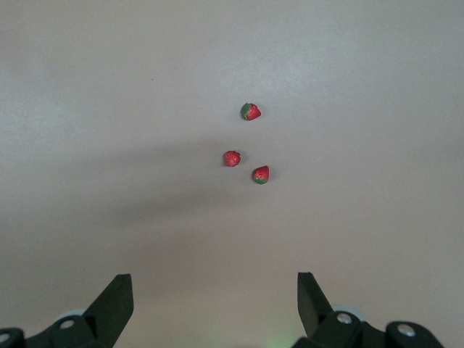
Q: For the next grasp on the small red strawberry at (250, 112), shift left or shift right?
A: Right.
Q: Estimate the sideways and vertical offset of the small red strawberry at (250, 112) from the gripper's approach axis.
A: Right by 1.8 inches, up by 5.4 inches.
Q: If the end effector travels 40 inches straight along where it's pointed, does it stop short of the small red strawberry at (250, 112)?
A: Nope.
